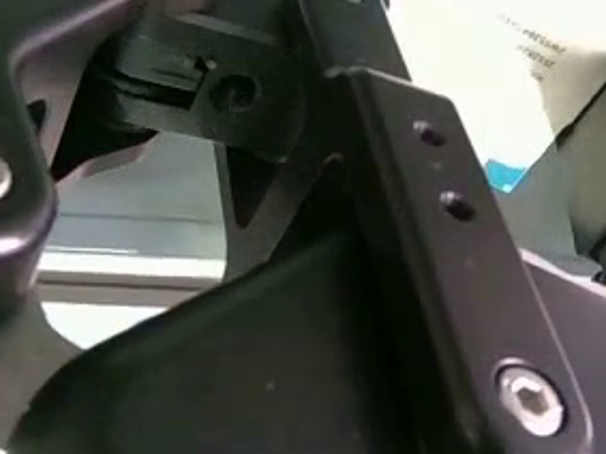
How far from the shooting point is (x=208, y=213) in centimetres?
26.0

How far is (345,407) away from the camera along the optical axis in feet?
0.198

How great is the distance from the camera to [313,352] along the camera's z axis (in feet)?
0.207

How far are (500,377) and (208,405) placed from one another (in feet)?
0.068

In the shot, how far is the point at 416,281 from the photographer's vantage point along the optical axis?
6.5cm

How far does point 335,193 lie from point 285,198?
11 millimetres

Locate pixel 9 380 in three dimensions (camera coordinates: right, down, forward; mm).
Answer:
(-22, 12, 66)

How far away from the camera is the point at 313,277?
6.9cm

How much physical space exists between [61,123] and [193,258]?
0.143 metres

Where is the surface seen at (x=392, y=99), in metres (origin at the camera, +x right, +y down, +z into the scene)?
(0.009, -0.012, 0.082)

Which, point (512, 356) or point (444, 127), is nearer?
point (512, 356)

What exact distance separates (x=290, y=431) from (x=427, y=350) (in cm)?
1.2

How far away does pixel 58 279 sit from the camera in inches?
9.48

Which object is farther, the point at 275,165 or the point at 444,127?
the point at 275,165

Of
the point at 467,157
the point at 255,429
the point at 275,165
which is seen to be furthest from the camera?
the point at 275,165

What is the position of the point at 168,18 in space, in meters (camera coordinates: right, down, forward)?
(-0.014, -0.023, 0.096)

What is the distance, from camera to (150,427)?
0.178ft

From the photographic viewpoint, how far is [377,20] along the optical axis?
101 mm

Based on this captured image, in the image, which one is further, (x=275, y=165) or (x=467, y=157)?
(x=275, y=165)

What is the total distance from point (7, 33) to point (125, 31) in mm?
20

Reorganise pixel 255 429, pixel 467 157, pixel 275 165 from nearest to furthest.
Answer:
pixel 255 429
pixel 467 157
pixel 275 165

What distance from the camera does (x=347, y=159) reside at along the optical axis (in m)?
0.081
